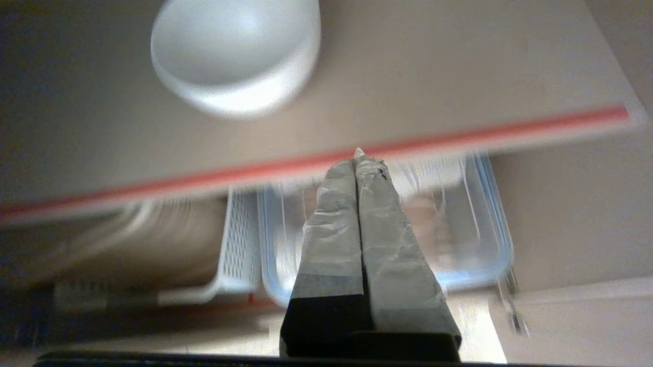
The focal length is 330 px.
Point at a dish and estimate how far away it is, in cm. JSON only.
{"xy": [235, 56], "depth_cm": 25.9}
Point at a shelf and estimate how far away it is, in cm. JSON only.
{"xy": [459, 134], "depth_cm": 23.4}
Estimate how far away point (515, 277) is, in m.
0.45
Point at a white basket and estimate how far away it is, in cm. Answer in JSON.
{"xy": [237, 245], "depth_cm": 51.6}
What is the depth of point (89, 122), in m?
0.30
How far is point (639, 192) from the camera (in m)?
0.22
